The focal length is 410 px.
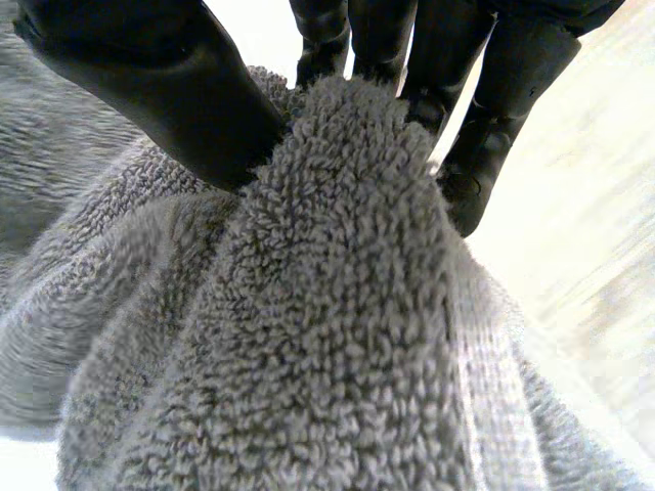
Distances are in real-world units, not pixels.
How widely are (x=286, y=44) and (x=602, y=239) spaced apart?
59.4 centimetres

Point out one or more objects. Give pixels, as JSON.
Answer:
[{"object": "towel", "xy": [339, 307]}]

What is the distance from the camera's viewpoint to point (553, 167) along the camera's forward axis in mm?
599

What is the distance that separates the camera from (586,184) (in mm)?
560

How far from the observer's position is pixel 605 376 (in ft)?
1.657

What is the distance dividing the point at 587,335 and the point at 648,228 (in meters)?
0.153

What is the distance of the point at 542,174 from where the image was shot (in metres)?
0.610

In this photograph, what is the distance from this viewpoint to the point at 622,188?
1.726ft

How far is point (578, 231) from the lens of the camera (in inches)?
21.93

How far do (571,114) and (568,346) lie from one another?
0.337 m

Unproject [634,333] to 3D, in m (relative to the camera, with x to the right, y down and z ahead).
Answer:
(0.382, 0.113, 0.491)

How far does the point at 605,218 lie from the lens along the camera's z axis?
53.5 centimetres

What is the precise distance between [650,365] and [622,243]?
150 millimetres

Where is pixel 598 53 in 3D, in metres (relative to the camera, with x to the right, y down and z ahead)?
(0.397, -0.273, 0.578)

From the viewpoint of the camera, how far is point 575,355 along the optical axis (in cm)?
53.3
